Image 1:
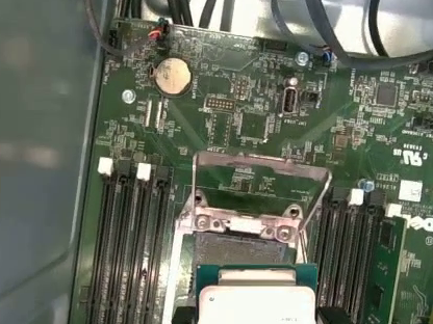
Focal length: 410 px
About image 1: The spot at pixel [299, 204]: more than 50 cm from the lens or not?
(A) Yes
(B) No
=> B
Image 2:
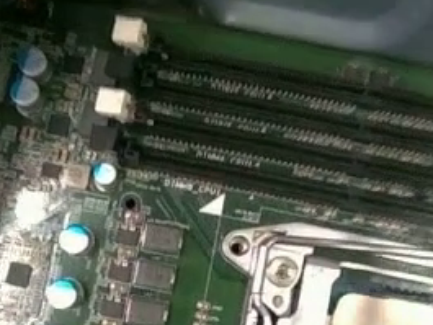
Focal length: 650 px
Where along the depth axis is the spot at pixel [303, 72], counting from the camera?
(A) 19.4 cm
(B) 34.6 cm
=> A
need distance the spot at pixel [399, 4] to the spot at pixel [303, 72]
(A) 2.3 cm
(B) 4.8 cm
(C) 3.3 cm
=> C
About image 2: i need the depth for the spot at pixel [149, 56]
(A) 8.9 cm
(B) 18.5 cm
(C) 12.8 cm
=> B
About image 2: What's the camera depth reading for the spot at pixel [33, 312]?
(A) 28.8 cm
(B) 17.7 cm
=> B
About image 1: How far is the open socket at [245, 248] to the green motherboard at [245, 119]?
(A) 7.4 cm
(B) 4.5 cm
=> A
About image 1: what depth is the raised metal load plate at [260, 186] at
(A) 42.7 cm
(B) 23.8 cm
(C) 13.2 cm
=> B
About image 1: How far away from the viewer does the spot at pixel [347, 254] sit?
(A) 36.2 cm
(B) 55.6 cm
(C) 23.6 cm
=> C
